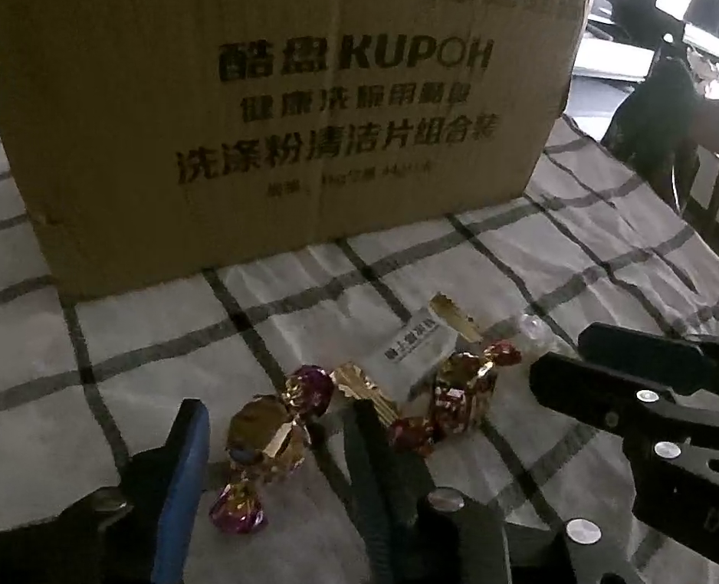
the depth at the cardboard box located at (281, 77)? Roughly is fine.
approx. 132 mm
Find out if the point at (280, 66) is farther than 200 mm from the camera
no
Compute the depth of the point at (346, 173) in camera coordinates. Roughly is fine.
approx. 176 mm
